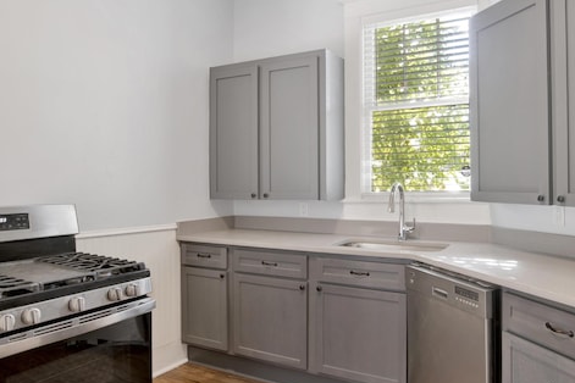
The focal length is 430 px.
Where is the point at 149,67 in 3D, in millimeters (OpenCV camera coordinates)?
(-987, -895, 3142)

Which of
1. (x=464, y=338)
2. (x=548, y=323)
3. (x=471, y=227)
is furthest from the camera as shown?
(x=471, y=227)

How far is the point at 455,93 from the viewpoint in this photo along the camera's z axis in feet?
9.49

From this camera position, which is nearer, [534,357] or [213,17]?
[534,357]

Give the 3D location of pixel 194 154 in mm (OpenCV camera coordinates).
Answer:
(-748, -306, 3536)

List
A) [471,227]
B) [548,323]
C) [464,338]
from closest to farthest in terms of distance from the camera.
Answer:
[548,323], [464,338], [471,227]

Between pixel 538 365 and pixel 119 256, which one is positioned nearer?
pixel 538 365

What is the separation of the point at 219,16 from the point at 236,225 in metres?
1.85

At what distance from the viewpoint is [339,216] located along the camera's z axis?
3.36 meters

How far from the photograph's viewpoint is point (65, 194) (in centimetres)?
261

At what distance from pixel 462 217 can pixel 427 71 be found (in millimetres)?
1084

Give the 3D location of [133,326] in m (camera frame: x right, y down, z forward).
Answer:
(-0.73, 0.65, 2.13)

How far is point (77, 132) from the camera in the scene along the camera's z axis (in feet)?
8.80

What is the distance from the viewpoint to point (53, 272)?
6.72ft

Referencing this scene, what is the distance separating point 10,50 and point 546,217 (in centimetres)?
305

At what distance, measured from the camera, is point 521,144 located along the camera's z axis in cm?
207

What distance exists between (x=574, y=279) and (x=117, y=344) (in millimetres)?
2014

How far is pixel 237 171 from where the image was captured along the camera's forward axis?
11.5 feet

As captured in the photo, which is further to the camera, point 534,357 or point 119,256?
point 119,256

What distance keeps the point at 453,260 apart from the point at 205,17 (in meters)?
2.80

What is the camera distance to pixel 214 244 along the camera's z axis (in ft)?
10.4

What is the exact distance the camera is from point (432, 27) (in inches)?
118

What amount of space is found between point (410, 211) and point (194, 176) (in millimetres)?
1740
